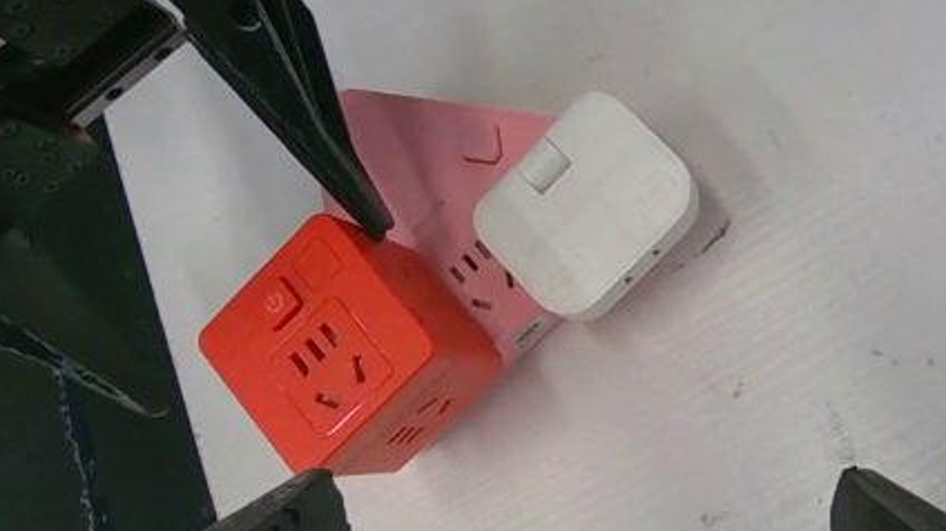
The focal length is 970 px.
Which way would a fan aimed from the white plug at the red cube socket push the air, right or left as seen by the camera? left
A list of the two items meant to run from right to left was accidentally written left to right. Which item heads that mistaken list, the white plug or the red cube socket? the red cube socket
